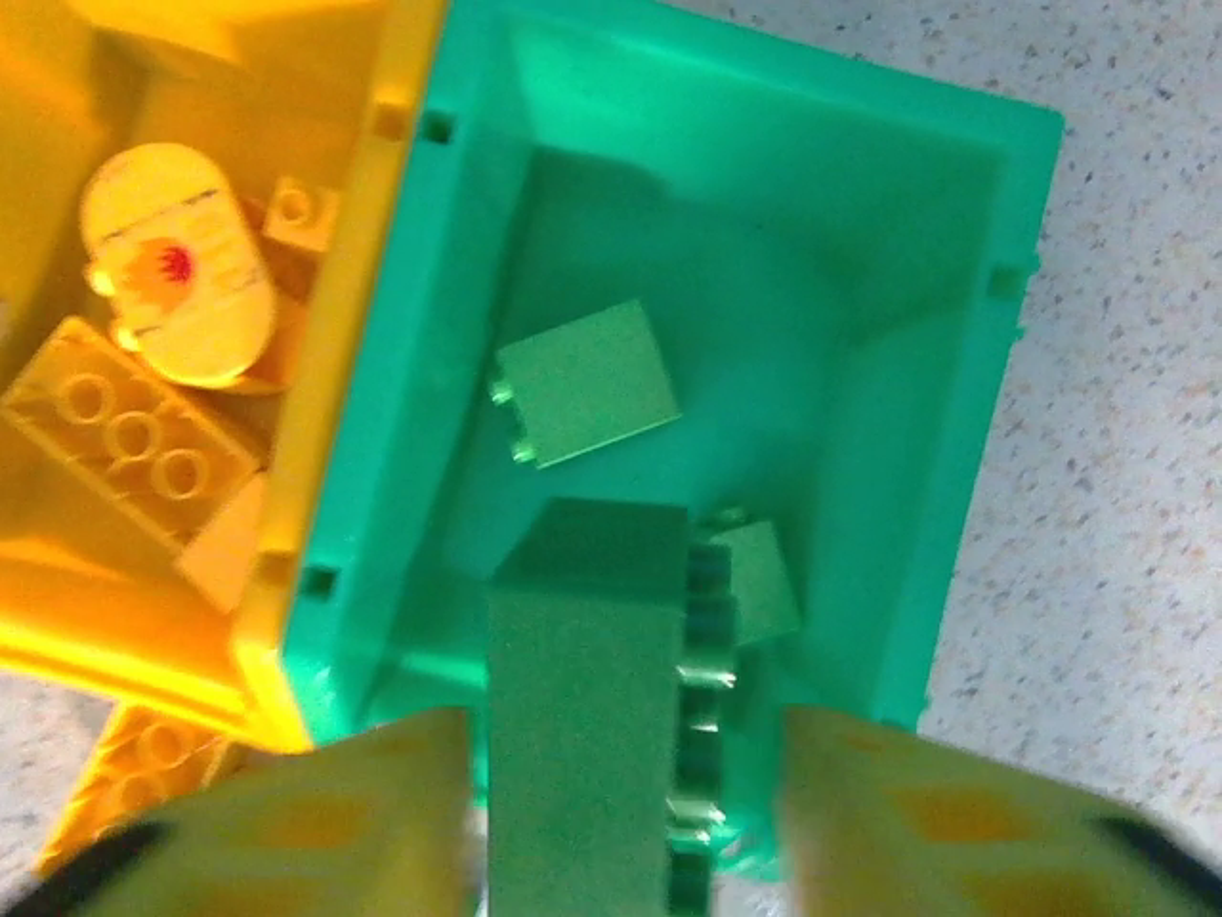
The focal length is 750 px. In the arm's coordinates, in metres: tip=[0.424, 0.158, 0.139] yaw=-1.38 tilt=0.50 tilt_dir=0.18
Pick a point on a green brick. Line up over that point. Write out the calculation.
Green brick: pixel (581, 705)
Going straight down, the gripper lands at: (625, 743)
Error right in the image ~ -0.004 m
Error up in the image ~ 0.012 m
Image right, in the arm's axes = (cos(yaw), sin(yaw)) = (cos(-1.38), sin(-1.38)) = (0.190, -0.982)
Image up, in the arm's axes = (-sin(yaw), cos(yaw)) = (0.982, 0.190)
Move = error right * image right + error up * image up = -0.004 * (0.190, -0.982) + 0.012 * (0.982, 0.190) = (0.011, 0.006) m
New position = tip + move = (0.424, 0.158) + (0.011, 0.006) = (0.435, 0.164) m
Distance to move = sqrt(0.011**2 + 0.006**2) = 0.013 m
Lined up to begin with (within 0.02 m)? 0.013 < 0.02, so yes
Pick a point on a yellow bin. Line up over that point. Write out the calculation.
Yellow bin: pixel (340, 325)
Going straight down, the gripper lands at: (625, 743)
Error right in the image ~ -0.053 m
Error up in the image ~ 0.064 m
Image right, in the arm's axes = (cos(yaw), sin(yaw)) = (cos(-1.38), sin(-1.38)) = (0.190, -0.982)
Image up, in the arm's axes = (-sin(yaw), cos(yaw)) = (0.982, 0.190)
Move = error right * image right + error up * image up = -0.053 * (0.190, -0.982) + 0.064 * (0.982, 0.190) = (0.053, 0.064) m
New position = tip + move = (0.424, 0.158) + (0.053, 0.064) = (0.477, 0.222) m
Distance to move = sqrt(0.053**2 + 0.064**2) = 0.083 m
Lined up to begin with (within 0.02 m)? 0.083 >= 0.02, so no
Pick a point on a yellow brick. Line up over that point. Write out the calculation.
Yellow brick: pixel (126, 784)
Going straight down, the gripper lands at: (625, 743)
Error right in the image ~ -0.135 m
Error up in the image ~ -0.045 m
Image right, in the arm's axes = (cos(yaw), sin(yaw)) = (cos(-1.38), sin(-1.38)) = (0.190, -0.982)
Image up, in the arm's axes = (-sin(yaw), cos(yaw)) = (0.982, 0.190)
Move = error right * image right + error up * image up = -0.135 * (0.190, -0.982) + (-0.045) * (0.982, 0.190) = (-0.070, 0.124) m
New position = tip + move = (0.424, 0.158) + (-0.070, 0.124) = (0.354, 0.282) m
Distance to move = sqrt((-0.070)**2 + 0.124**2) = 0.142 m
Lined up to begin with (within 0.02 m)? 0.142 >= 0.02, so no
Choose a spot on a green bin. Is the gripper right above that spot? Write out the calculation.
Green bin: pixel (919, 289)
Going straight down, the gripper lands at: (625, 743)
Error right in the image ~ 0.067 m
Error up in the image ~ 0.077 m
Image right, in the arm's axes = (cos(yaw), sin(yaw)) = (cos(-1.38), sin(-1.38)) = (0.190, -0.982)
Image up, in the arm's axes = (-sin(yaw), cos(yaw)) = (0.982, 0.190)
Move = error right * image right + error up * image up = 0.067 * (0.190, -0.982) + 0.077 * (0.982, 0.190) = (0.088, -0.051) m
New position = tip + move = (0.424, 0.158) + (0.088, -0.051) = (0.512, 0.107) m
Distance to move = sqrt(0.088**2 + (-0.051)**2) = 0.102 m
Lined up (within 0.02 m)? 0.102 >= 0.02, so no
